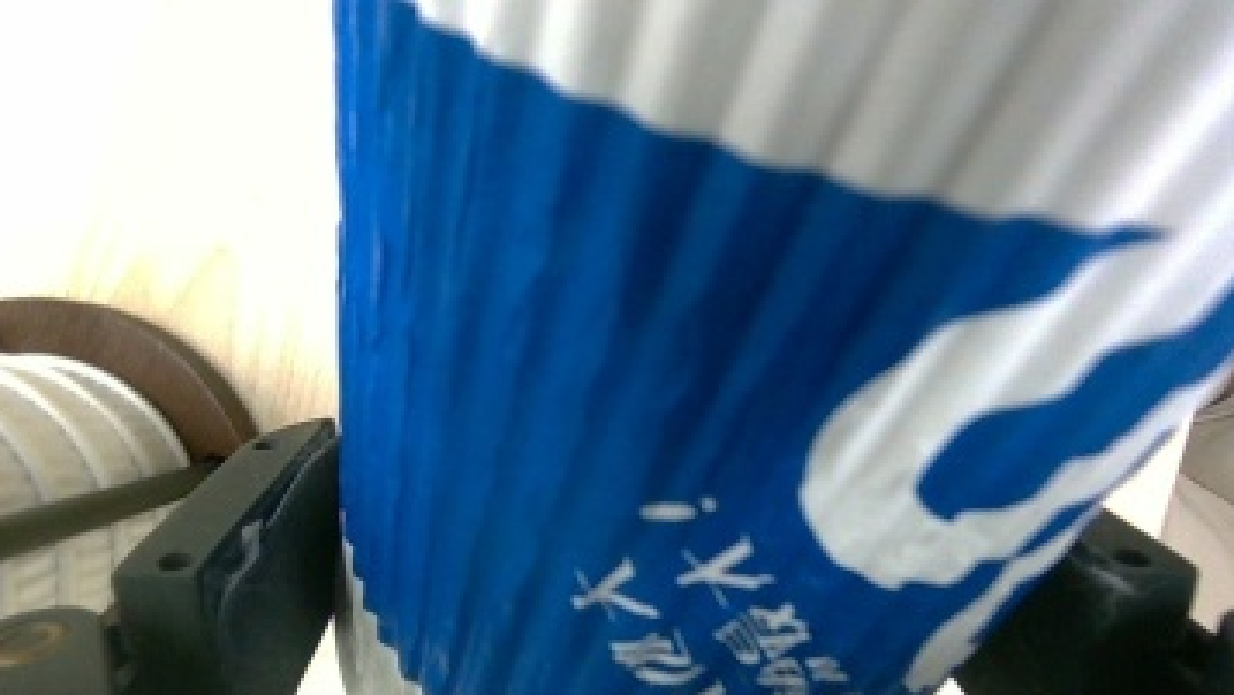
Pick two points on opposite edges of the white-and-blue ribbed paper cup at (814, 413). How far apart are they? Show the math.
Actual size: about 6.1 cm
Edges: (343, 413), (1187, 413)
Size in pixels = 1187 - 343 = 844 px
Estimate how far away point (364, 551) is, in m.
0.07
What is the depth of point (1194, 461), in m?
0.29
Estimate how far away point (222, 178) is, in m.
0.19
